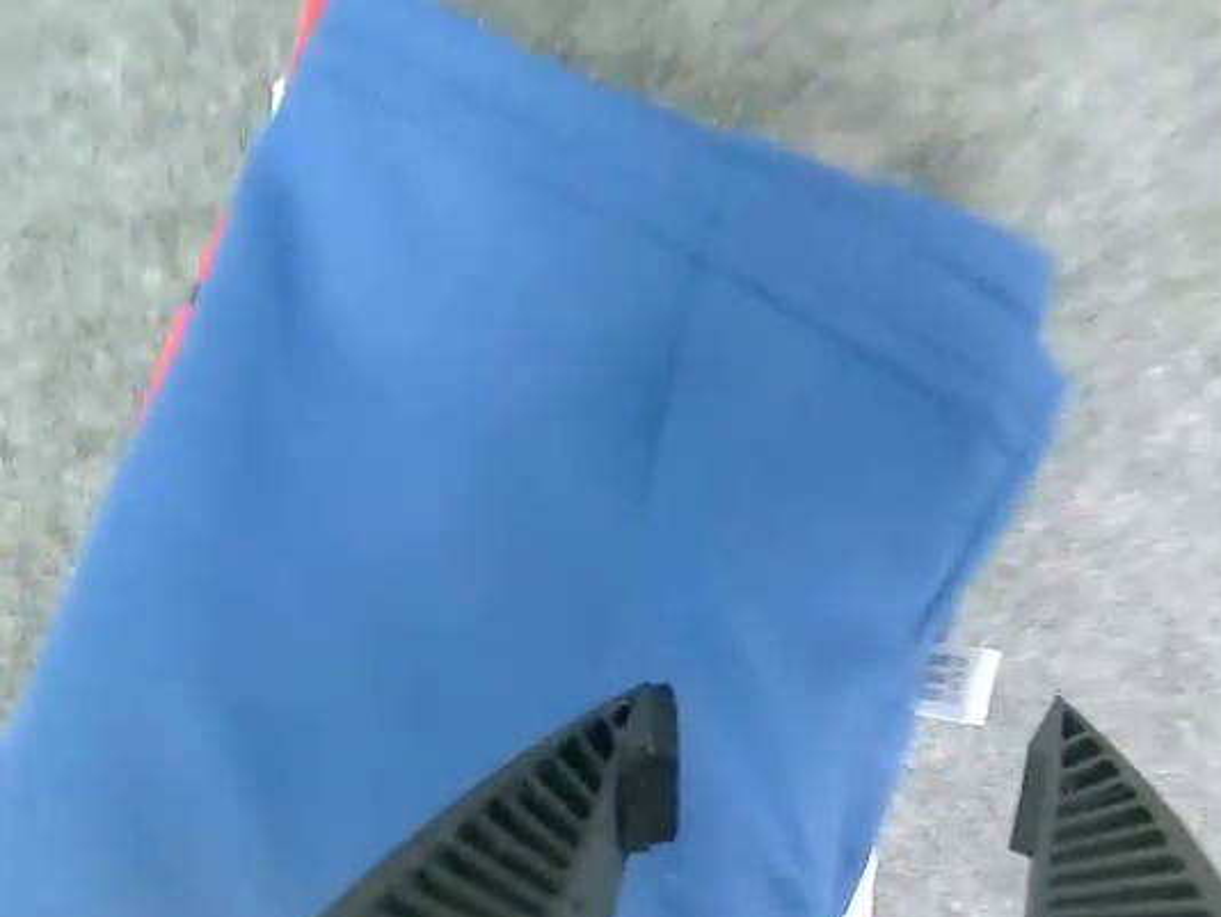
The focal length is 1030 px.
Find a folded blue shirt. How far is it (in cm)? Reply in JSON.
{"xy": [552, 527], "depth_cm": 17.4}
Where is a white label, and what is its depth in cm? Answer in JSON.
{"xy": [959, 678], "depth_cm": 18.7}
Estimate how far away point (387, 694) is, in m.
0.17
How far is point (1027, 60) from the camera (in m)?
0.25
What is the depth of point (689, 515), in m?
0.18
